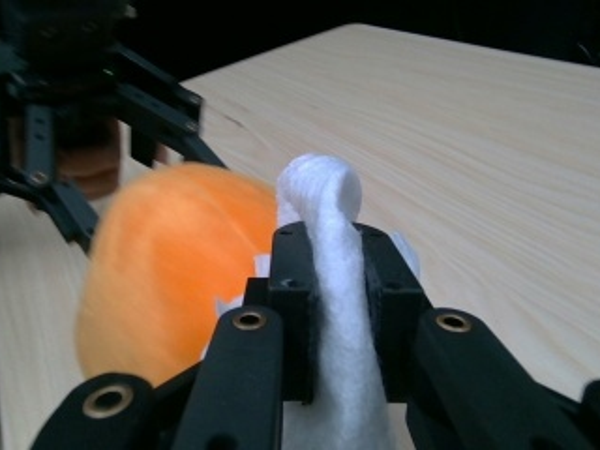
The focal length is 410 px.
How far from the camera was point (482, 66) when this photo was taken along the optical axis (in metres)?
0.49

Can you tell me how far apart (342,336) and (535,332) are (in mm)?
177

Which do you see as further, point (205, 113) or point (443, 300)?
point (205, 113)

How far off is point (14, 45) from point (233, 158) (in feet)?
0.71

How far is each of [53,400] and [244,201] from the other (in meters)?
0.17

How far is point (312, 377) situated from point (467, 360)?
0.105ft

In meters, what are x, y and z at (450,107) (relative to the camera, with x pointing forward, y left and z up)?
(0.420, -0.154, 0.120)

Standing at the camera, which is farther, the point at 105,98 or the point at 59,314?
the point at 59,314

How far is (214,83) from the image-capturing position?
22.43 inches

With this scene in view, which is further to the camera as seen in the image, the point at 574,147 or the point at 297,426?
the point at 574,147

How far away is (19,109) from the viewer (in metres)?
0.20

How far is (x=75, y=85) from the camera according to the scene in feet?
0.67

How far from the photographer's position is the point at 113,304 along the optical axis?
11.3cm

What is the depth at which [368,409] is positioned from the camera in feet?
0.25

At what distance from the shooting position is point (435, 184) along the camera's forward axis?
1.057 feet

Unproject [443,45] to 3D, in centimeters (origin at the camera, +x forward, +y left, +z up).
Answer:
(56.8, -19.8, 24.8)

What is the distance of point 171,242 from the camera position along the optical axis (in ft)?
0.40

